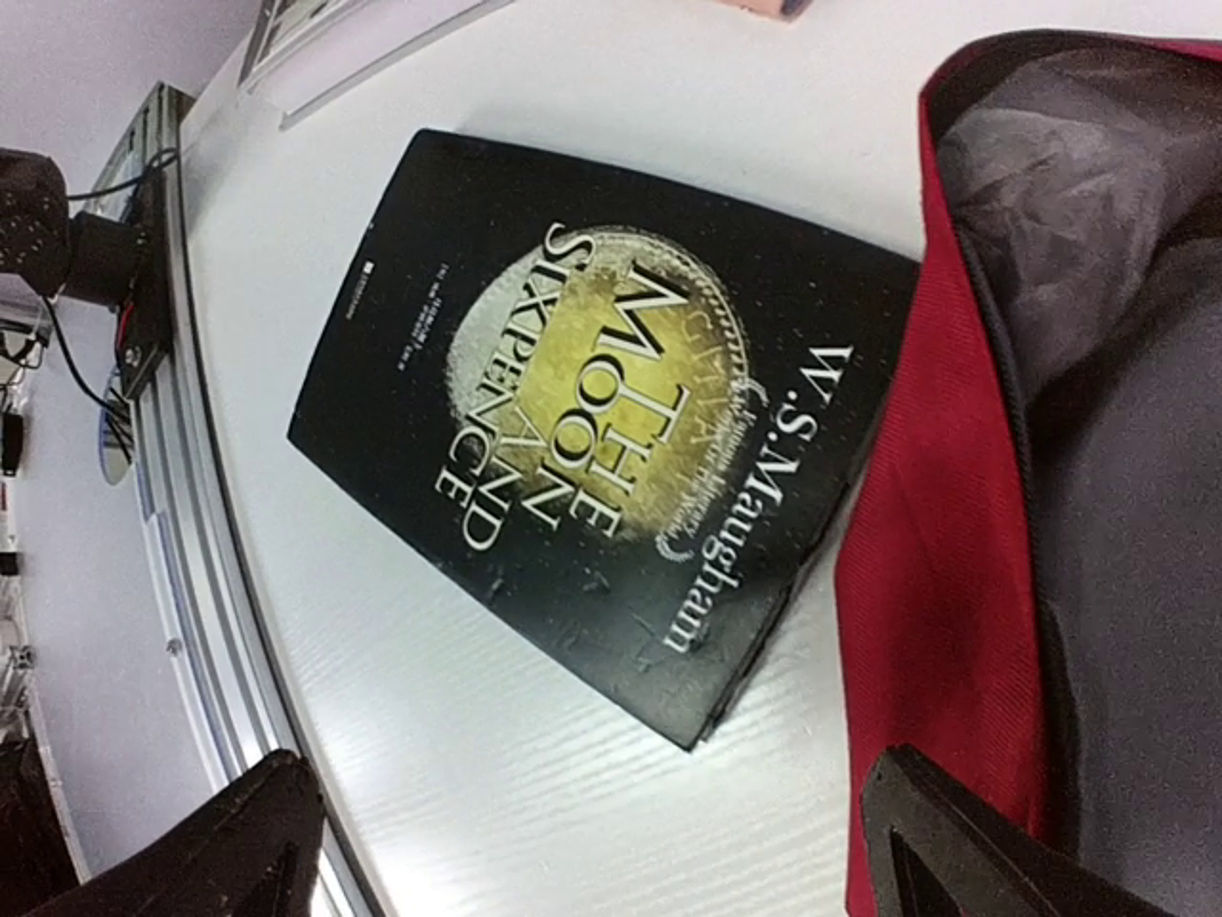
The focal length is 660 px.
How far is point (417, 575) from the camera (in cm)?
24.9
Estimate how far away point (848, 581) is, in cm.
15.2
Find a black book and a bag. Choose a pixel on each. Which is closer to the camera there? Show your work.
Black book: pixel (596, 381), depth ≈ 19.9 cm
Bag: pixel (995, 610), depth ≈ 11.8 cm
Depths: 11.8 < 19.9
Closer to the camera: bag
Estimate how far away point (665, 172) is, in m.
0.213
